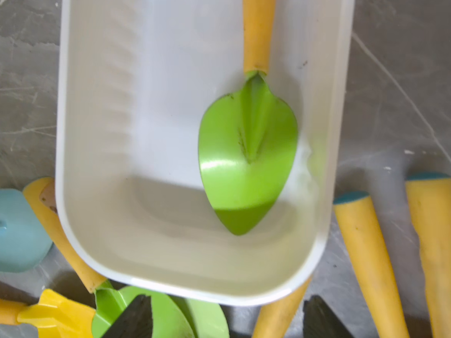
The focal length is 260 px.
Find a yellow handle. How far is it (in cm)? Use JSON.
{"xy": [362, 236], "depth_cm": 17.1}
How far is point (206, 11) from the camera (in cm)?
20.3
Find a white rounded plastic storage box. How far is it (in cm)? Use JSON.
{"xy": [152, 40], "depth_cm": 21.2}
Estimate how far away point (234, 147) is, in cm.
17.5
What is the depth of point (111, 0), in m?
0.19
